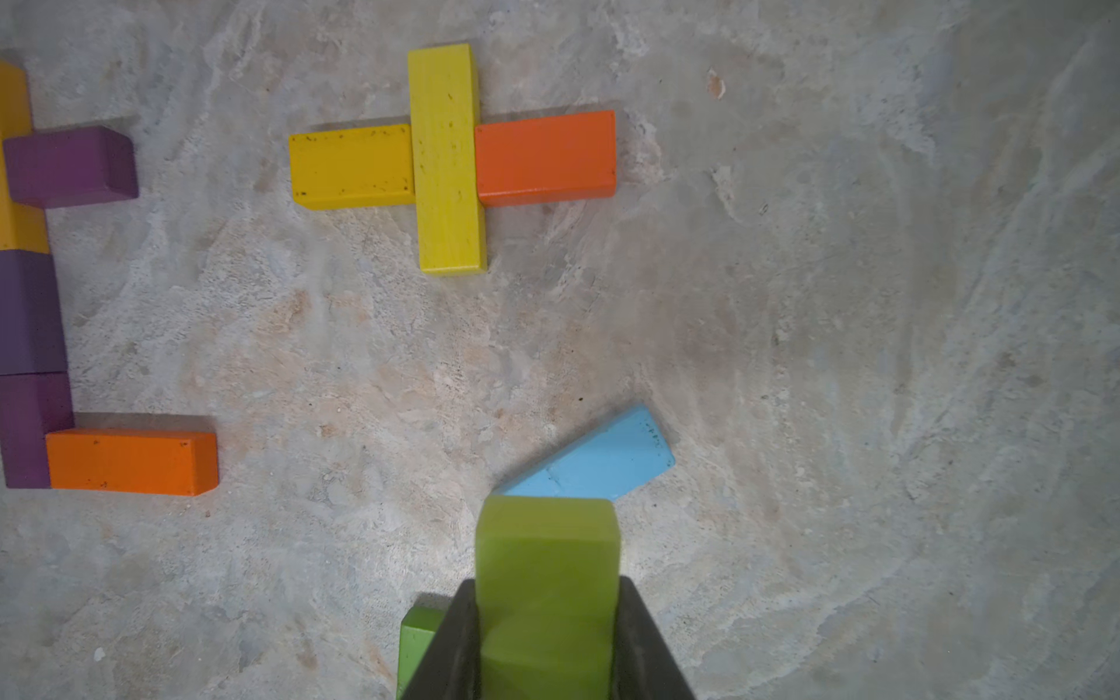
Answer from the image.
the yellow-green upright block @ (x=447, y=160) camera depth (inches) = 7
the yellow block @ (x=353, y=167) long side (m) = 0.06
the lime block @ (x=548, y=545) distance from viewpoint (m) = 0.08
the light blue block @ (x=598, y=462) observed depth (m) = 0.18
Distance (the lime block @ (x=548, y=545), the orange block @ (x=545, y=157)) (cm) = 15
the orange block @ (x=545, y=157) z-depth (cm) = 17
